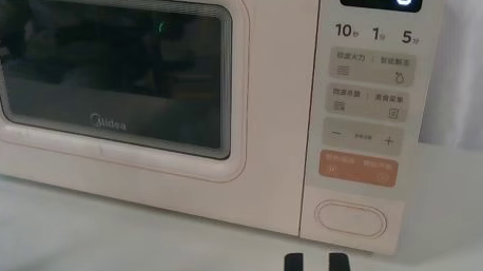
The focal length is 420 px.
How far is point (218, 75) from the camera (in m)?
0.322
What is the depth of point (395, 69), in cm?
28.4
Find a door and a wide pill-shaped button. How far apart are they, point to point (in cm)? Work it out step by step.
Door: pixel (107, 69), depth ≈ 34.3 cm
Wide pill-shaped button: pixel (352, 217), depth ≈ 33.3 cm
Gap across the image ≈ 23.5 cm
Depth gap = 34.3 - 33.3 = 1.0 cm
Distance = √(gap across the image² + depth gap²) = √(23.5² + 1.0²) = 23.5 cm
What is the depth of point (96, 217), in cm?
37.7
